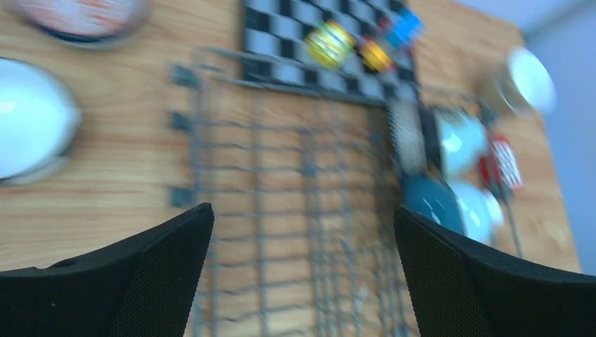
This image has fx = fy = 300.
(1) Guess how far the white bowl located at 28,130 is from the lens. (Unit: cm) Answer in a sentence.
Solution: From the lens, the white bowl located at 28,130 is about 26.1 cm away.
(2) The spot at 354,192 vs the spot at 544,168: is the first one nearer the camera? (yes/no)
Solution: Yes.
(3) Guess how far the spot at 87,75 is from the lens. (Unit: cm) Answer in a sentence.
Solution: Seen from the camera, the spot at 87,75 lies at a depth of 34.3 cm.
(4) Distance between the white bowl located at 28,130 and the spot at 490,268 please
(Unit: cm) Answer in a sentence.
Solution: The distance from the white bowl located at 28,130 to the spot at 490,268 is 34.6 cm.
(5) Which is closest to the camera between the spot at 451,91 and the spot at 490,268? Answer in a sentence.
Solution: Of the spot at 451,91 and the spot at 490,268, the shallower in depth is the spot at 490,268.
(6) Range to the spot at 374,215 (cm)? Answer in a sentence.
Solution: The z-distance from the camera to the spot at 374,215 is 45.5 cm.
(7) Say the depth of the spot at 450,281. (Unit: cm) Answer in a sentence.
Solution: The camera depth at the spot at 450,281 is 9.0 cm.
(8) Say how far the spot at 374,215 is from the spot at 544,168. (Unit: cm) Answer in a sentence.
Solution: From the spot at 374,215 to the spot at 544,168 it is 48.3 cm.
